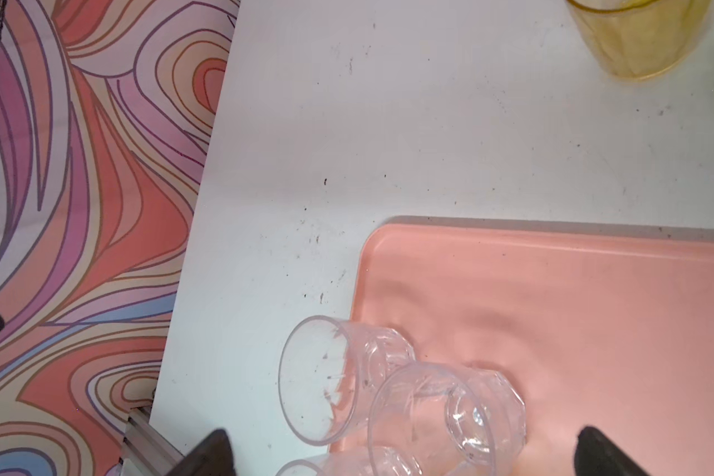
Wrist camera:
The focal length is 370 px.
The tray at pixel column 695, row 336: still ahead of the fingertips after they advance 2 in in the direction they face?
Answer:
yes
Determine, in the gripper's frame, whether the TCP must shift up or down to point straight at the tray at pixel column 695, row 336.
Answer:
down
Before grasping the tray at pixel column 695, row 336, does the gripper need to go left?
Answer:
no
